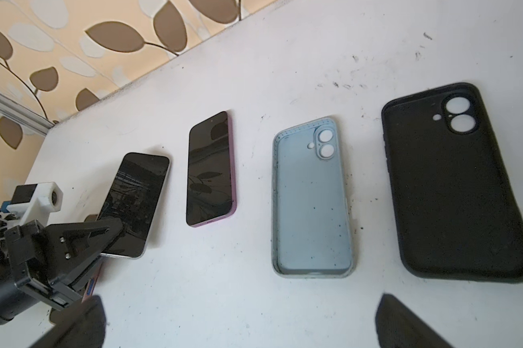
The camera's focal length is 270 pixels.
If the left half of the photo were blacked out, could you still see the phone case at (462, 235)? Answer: yes
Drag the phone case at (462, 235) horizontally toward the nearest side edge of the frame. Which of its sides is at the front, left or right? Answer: right
